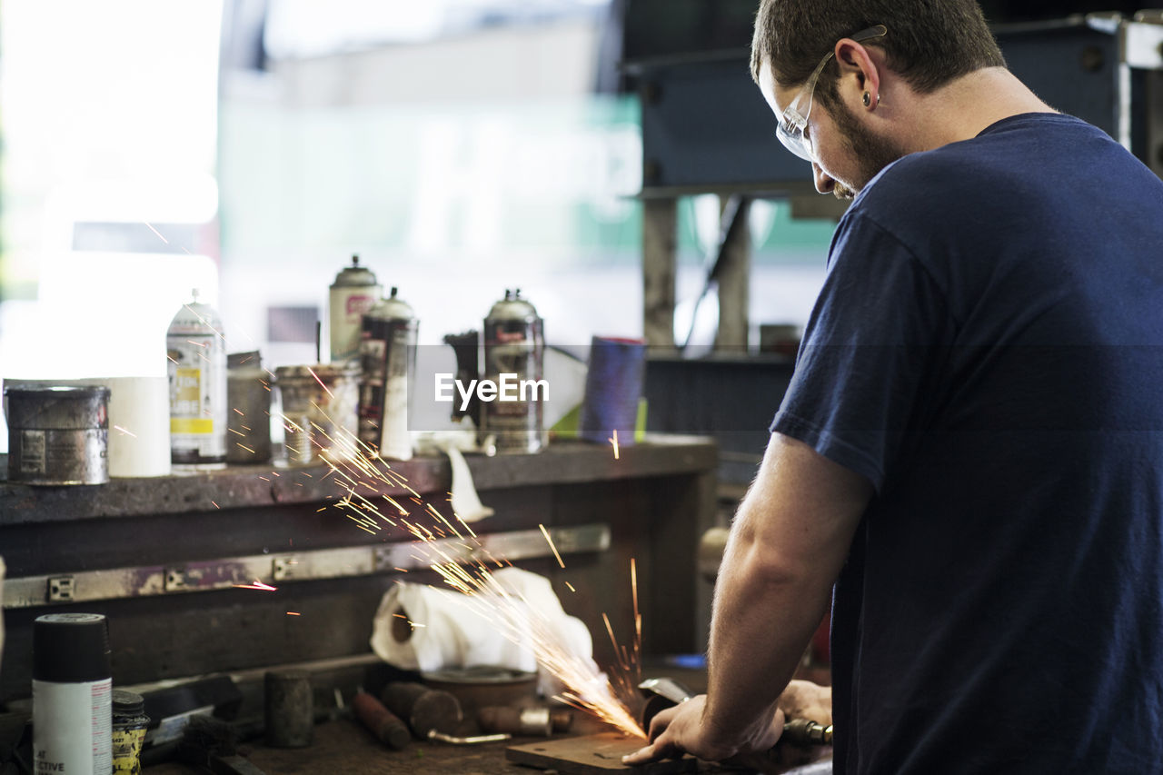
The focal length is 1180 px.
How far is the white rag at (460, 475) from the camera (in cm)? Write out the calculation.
Opposite edges: (444, 430), (466, 522)
Physical size ≈ 19.9 cm
Size in pixels = sqrt((466 - 444)^2 + (522 - 430)^2) = 95 px
Depth = focal length * physical size / size in pixels = 1180 * 19.9 / 95 = 247.2 cm
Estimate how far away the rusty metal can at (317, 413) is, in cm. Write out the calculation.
Opposite edges: (317, 364), (317, 461)
Physical size ≈ 19.2 cm
Size in pixels = 461 - 364 = 97 px
Depth = focal length * physical size / size in pixels = 1180 * 19.2 / 97 = 233.6 cm
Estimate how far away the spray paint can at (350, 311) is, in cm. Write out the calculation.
Opposite edges: (367, 268), (330, 359)
Physical size ≈ 20.8 cm
Size in pixels = sqrt((367 - 330)^2 + (359 - 268)^2) = 98 px
Depth = focal length * physical size / size in pixels = 1180 * 20.8 / 98 = 250.4 cm
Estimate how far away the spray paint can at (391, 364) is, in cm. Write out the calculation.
Opposite edges: (392, 288), (384, 458)
Physical size ≈ 34.7 cm
Size in pixels = sqrt((392 - 384)^2 + (458 - 288)^2) = 170 px
Depth = focal length * physical size / size in pixels = 1180 * 34.7 / 170 = 240.9 cm
